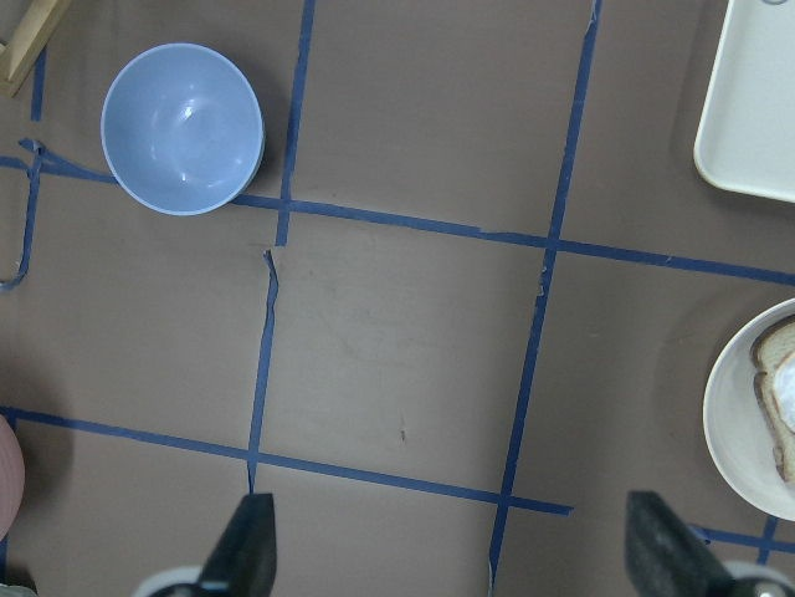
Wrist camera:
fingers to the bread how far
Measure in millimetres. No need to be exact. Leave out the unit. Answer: 448
